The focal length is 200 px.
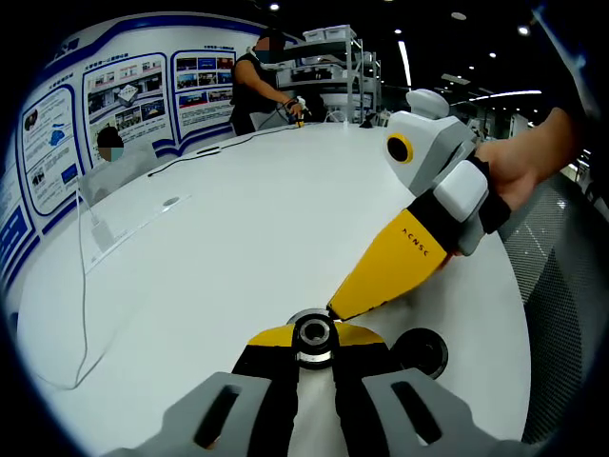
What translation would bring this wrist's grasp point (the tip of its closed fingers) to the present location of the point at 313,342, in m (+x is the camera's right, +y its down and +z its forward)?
(-0.001, 0.009, -0.003)

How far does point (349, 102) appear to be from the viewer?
1.852 meters

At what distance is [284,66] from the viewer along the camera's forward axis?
1966 millimetres

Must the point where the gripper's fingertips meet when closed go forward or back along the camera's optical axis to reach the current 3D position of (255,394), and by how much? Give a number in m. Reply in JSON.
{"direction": "back", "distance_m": 0.066}

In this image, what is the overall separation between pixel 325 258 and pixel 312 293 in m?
0.047

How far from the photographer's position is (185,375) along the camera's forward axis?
0.332ft

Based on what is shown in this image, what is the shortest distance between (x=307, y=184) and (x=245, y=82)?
3.980ft

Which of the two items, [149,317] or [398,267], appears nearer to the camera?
[398,267]

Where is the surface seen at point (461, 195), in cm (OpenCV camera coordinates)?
(7.0, -1.7, 7.2)

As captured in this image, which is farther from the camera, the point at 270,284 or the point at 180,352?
the point at 270,284

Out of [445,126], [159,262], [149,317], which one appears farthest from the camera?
[159,262]

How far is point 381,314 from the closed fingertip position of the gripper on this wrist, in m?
0.064

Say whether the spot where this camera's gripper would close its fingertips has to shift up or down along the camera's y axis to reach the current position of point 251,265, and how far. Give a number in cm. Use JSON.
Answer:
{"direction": "up", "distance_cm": 2.6}

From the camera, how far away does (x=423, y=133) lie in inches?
4.64

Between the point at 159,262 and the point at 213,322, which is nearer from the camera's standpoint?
the point at 213,322

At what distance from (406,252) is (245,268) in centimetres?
16.3

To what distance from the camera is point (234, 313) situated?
0.153 m

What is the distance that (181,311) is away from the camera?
0.150 meters

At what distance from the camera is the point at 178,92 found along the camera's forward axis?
1390 mm

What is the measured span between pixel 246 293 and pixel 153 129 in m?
2.195

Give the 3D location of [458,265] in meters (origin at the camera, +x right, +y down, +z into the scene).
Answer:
(0.168, 0.036, 0.182)

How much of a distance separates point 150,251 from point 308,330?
0.824ft

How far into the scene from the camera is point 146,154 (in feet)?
2.181

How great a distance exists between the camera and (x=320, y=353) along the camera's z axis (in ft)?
0.356

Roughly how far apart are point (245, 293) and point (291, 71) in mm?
2784

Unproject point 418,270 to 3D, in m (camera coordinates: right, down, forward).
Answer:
(0.046, 0.016, 0.076)

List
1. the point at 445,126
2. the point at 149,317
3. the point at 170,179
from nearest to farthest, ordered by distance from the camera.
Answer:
the point at 445,126
the point at 149,317
the point at 170,179
